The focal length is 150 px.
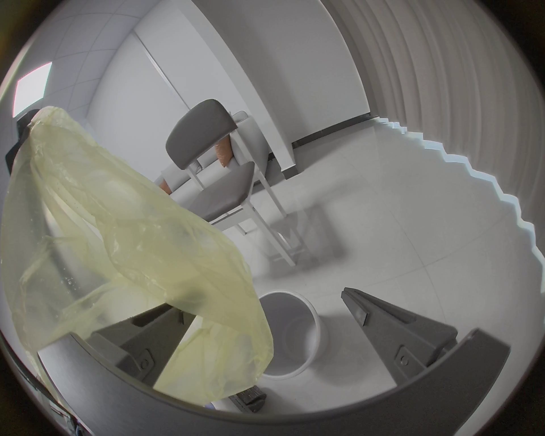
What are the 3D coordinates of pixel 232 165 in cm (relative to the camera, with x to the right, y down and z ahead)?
(-34.6, -45.5, 120.7)

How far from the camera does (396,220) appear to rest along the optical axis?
21.76 inches

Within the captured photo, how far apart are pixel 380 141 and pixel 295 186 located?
2.926 ft

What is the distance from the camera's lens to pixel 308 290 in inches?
22.30

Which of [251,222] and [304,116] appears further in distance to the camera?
[304,116]

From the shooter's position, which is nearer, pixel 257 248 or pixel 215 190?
pixel 215 190

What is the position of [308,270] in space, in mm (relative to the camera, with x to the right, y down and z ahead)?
(164, 235, 631)

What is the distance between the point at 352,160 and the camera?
1.030m

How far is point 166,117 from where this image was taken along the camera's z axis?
1.522 meters

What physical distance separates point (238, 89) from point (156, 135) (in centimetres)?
175.9

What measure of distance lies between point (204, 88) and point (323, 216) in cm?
197.7

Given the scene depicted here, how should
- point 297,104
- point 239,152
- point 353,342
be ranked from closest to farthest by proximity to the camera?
point 353,342 < point 239,152 < point 297,104

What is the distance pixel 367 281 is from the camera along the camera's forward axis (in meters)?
0.469

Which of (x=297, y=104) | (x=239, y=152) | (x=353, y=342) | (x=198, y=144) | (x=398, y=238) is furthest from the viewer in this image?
(x=297, y=104)

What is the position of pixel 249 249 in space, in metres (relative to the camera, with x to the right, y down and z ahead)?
(-0.146, 0.199, 0.928)

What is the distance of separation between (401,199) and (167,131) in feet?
8.860

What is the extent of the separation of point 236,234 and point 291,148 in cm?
108.0

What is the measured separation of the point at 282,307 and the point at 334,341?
22.3cm

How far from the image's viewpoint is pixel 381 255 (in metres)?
0.502

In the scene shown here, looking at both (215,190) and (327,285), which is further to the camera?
(215,190)

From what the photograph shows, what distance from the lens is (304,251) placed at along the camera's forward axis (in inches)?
28.26

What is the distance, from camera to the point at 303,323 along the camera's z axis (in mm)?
474

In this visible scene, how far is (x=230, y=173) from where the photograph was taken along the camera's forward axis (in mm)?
694
